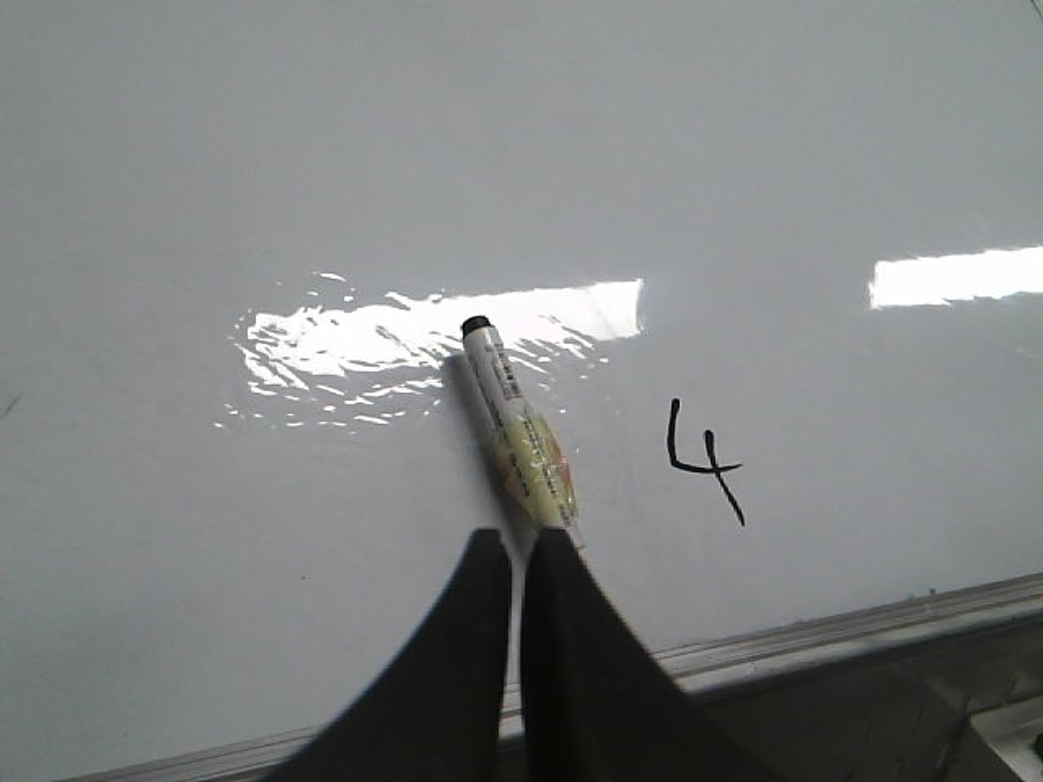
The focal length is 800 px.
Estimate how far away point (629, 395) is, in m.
0.38
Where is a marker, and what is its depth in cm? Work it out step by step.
Pixel: (530, 460)
Edges: (494, 448), (546, 421)
Apparent span = √((546 - 494)² + (448 - 421)²) = 59 px
Real span ≈ 2.5 cm
Depth = focal length · real span / apparent span = 800 · 2.5 / 59 = 33.9 cm
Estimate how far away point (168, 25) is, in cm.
36.8
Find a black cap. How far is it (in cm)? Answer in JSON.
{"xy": [479, 321], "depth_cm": 33.9}
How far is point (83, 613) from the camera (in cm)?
27.6
